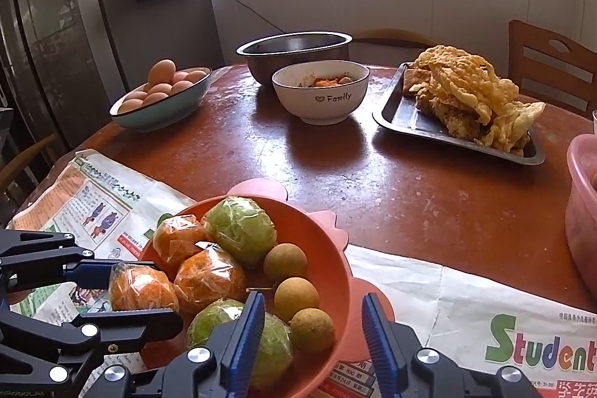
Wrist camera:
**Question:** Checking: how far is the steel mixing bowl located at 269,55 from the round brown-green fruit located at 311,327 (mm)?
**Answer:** My estimate is 364 mm.

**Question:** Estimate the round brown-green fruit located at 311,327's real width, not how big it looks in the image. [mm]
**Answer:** I'd say 22 mm.

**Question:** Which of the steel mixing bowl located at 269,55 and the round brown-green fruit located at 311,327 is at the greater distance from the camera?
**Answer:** It would be the steel mixing bowl.

